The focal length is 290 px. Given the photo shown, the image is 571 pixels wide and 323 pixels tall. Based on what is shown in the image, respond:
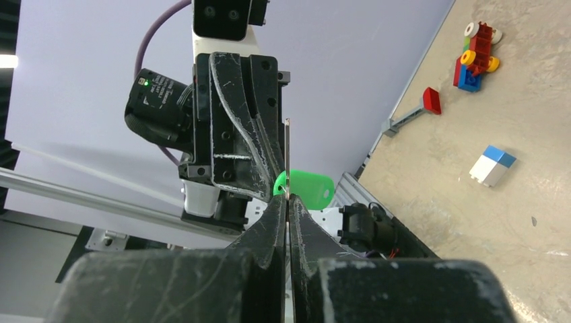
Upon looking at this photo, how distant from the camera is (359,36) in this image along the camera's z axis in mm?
763

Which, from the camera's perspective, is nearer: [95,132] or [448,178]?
[448,178]

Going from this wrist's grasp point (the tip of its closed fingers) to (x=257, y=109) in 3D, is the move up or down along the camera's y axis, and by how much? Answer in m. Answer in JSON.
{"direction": "up", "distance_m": 0.066}

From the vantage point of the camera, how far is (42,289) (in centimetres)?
287.0

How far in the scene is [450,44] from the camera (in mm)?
695

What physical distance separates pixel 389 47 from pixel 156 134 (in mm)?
696

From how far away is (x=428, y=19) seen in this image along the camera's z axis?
77.4 centimetres

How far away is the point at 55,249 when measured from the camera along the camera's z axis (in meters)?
3.252

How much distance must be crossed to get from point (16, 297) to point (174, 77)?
11.111ft

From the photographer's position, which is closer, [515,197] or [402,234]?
[515,197]

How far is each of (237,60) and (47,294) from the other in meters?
3.779

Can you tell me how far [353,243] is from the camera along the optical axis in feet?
1.895

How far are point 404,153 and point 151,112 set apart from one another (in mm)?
603

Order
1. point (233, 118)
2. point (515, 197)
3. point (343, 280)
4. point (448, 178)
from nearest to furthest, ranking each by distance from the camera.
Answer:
point (343, 280), point (233, 118), point (515, 197), point (448, 178)

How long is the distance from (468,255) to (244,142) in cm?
48.0

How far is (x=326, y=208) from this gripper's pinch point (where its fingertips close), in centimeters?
45.9

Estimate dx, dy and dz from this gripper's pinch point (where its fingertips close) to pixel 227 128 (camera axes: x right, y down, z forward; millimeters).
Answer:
(-47, -55, 75)

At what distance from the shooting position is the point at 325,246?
0.081 m

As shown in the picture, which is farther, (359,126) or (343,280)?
(359,126)

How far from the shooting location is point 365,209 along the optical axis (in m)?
0.589

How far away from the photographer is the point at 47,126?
766 millimetres

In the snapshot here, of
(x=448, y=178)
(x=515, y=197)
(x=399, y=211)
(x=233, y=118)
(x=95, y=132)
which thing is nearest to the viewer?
(x=233, y=118)

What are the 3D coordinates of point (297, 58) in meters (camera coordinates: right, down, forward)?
(0.016, -0.280, 0.760)

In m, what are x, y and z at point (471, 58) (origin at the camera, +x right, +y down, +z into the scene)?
(0.346, -0.204, 0.553)

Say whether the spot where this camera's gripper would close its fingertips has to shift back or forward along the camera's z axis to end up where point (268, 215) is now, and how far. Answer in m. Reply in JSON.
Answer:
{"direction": "back", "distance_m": 0.038}

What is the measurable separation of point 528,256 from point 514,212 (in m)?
0.068

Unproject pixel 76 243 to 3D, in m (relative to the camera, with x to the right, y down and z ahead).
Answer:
(-0.755, 0.275, 1.016)
